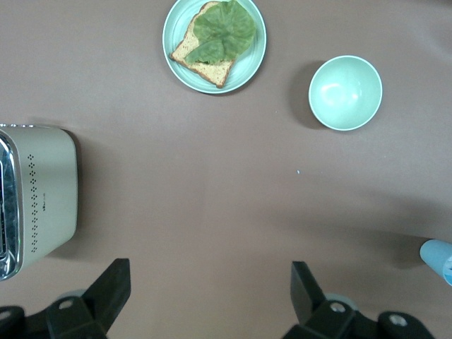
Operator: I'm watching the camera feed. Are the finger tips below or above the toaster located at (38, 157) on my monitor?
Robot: below
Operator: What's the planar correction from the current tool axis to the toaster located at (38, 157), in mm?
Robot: 310 millimeters left and 62 millimeters up
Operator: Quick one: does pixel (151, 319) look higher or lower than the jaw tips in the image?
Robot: lower
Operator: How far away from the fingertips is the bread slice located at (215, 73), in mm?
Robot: ~447 millimeters
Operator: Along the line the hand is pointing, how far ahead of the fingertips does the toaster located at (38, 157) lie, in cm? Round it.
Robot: ~30 centimeters
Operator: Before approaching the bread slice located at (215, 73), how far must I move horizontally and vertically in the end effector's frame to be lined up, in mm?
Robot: 15 millimeters left and 221 millimeters up
